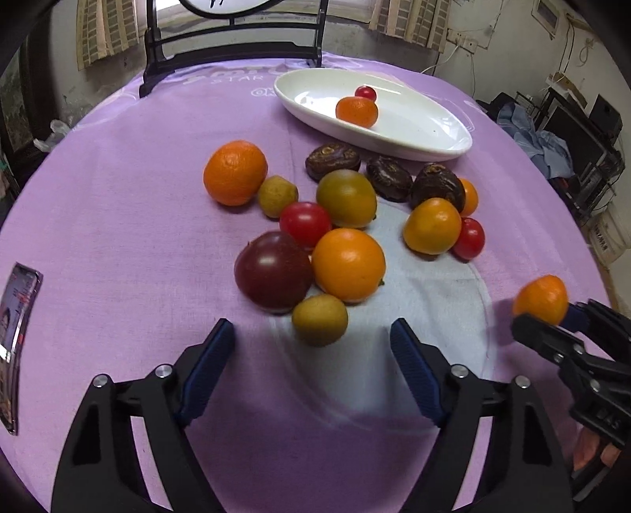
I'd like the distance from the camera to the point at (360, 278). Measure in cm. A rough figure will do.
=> Roughly 11 centimeters from the viewpoint.
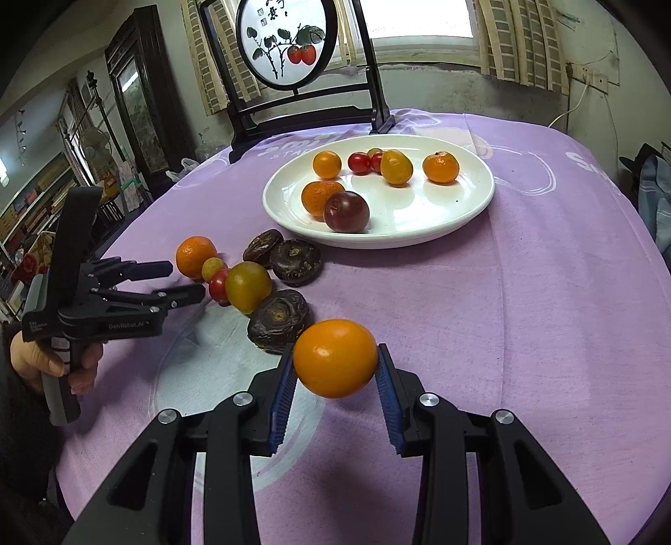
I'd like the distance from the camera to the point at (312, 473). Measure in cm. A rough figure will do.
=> Roughly 12 centimeters from the viewpoint.
